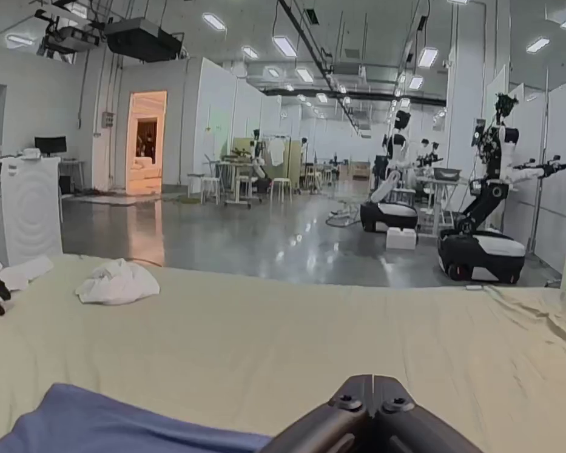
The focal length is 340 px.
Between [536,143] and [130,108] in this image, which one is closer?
[536,143]

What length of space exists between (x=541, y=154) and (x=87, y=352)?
370.5 cm

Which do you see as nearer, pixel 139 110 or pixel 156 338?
pixel 156 338

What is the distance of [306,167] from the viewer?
23.005 ft

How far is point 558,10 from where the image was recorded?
4.345m

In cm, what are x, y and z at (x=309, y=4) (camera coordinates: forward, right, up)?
(661.2, 31.1, 486.4)

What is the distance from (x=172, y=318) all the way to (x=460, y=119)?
5.741 meters

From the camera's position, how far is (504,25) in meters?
4.537

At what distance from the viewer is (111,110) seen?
7.025 metres

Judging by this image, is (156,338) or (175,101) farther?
(175,101)

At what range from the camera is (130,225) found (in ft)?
14.337

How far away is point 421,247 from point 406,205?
79.4 cm

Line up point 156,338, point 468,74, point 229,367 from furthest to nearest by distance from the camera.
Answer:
point 468,74, point 156,338, point 229,367

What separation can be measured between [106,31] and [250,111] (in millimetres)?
3668

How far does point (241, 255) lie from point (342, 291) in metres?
2.313

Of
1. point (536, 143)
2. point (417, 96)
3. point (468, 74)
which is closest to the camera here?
point (536, 143)

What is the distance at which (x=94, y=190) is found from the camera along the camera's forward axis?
6786 millimetres

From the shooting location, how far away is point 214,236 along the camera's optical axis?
3.929 m

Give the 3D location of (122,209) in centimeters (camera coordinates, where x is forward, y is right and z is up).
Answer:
(538.0, -265.4, 27.1)

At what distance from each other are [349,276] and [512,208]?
2.393 metres

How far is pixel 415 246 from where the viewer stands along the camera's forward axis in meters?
3.413

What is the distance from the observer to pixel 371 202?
4077mm

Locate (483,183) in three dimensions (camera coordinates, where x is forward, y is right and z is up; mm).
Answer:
(2332, 1538, 347)
